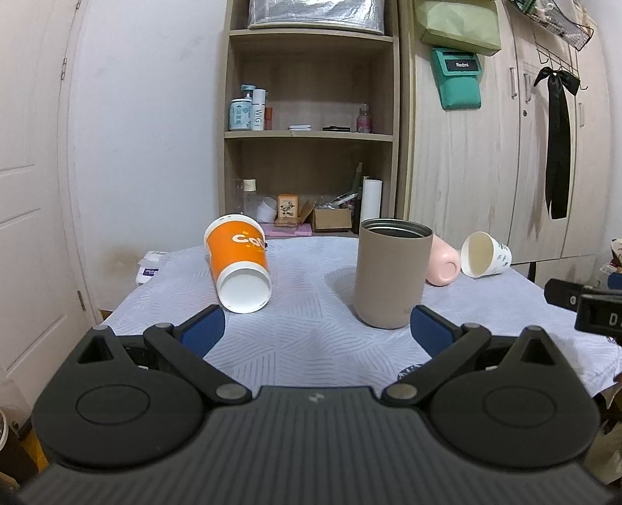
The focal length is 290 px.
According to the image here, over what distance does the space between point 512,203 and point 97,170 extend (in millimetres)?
1666

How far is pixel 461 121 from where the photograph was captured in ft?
2.242

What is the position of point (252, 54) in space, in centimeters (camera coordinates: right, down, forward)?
(-21.1, -62.8, 81.7)

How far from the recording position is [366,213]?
2.892 feet

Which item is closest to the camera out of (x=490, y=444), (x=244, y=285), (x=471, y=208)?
(x=490, y=444)

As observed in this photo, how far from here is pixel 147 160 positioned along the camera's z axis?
105.8cm

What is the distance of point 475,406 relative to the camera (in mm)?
49

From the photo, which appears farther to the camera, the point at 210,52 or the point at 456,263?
the point at 210,52

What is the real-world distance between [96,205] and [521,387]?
1.504 m

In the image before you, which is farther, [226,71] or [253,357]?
[226,71]

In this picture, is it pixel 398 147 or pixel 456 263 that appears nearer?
pixel 456 263

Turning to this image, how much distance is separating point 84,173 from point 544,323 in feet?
5.327

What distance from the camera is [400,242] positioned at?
0.259m

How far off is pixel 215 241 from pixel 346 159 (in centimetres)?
77.1

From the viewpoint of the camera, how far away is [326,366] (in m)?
0.235

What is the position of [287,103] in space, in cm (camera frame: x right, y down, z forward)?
(-9.9, -49.1, 95.8)

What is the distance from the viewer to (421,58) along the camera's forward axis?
62.9 centimetres

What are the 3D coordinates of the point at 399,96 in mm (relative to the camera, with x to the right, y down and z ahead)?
(239, -407, 721)

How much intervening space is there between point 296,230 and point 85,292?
1.192 meters

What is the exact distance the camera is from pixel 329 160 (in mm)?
1026

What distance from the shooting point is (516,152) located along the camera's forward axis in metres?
0.714

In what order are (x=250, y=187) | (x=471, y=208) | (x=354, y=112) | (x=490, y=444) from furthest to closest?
(x=354, y=112) → (x=250, y=187) → (x=471, y=208) → (x=490, y=444)

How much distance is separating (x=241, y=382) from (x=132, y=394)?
177mm
